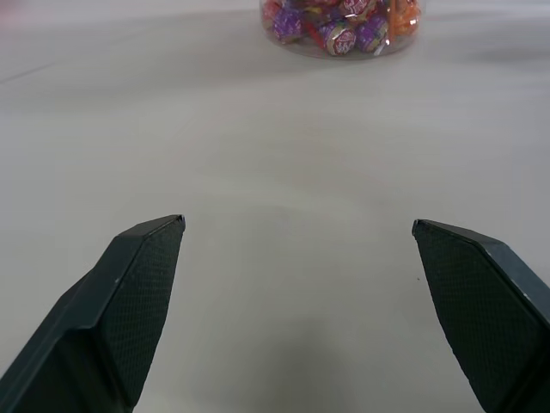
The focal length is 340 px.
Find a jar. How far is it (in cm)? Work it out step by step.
Location: (342, 29)
Endpoints: (265, 29), (417, 29)
Size in pixels = 417 - 265 = 152 px
Real size ≈ 13.2 cm
Depth = focal length × real size / size in pixels = 340 × 13.2 / 152 = 29.5 cm
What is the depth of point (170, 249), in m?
0.090
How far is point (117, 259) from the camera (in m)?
0.067
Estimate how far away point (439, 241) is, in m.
0.088
